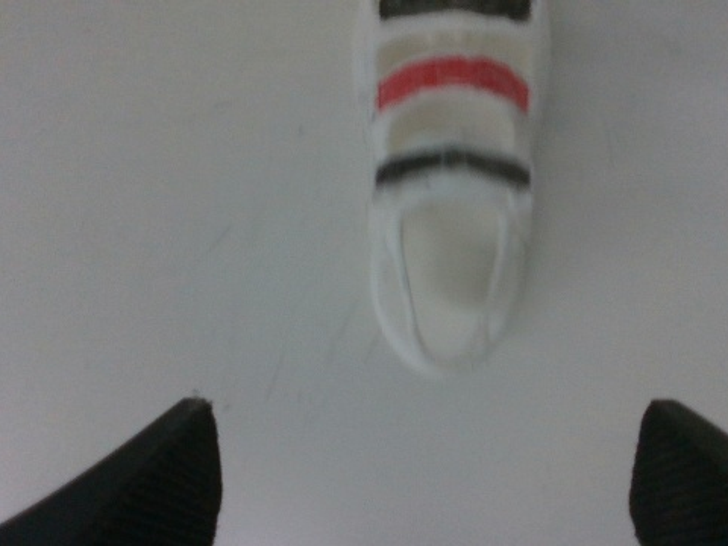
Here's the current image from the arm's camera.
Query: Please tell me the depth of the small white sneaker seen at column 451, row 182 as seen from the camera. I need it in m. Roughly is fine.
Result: The depth of the small white sneaker seen at column 451, row 182 is 0.19m.
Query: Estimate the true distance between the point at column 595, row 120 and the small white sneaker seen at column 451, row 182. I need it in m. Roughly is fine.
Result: A string stretched from the point at column 595, row 120 to the small white sneaker seen at column 451, row 182 would measure 0.06m.
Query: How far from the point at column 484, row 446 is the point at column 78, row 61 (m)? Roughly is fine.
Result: The point at column 78, row 61 and the point at column 484, row 446 are 0.18m apart.
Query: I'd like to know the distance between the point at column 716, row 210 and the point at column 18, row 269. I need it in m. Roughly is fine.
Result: A string stretched from the point at column 716, row 210 to the point at column 18, row 269 would measure 0.23m.
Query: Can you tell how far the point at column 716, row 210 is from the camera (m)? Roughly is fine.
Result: Seen from the camera, the point at column 716, row 210 lies at a depth of 0.22m.
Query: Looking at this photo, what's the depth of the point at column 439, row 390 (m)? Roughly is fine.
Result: Measured from the camera, the point at column 439, row 390 is 0.23m away.
